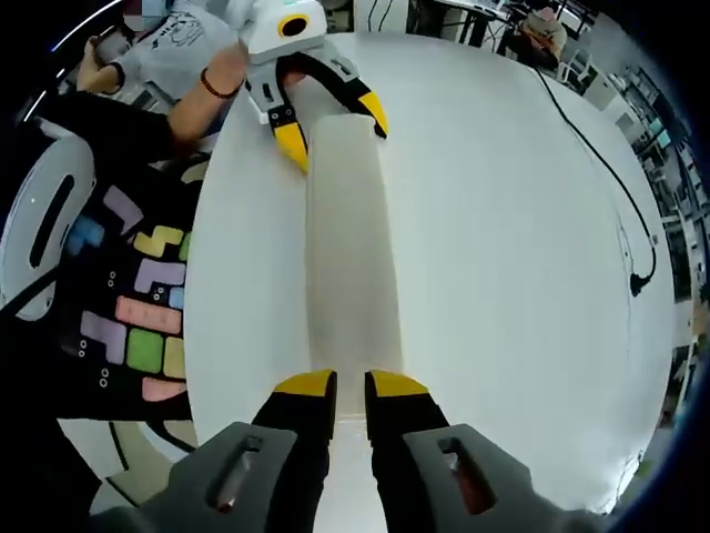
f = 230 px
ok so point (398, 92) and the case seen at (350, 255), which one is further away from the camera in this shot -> Point (398, 92).
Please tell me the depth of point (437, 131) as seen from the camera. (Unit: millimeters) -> 205 mm.
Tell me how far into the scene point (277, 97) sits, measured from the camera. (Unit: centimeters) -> 15.8 cm.
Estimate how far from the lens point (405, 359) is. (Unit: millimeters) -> 156 mm.
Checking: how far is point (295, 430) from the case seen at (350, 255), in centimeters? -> 10.8 cm.
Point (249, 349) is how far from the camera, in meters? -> 0.159 m.
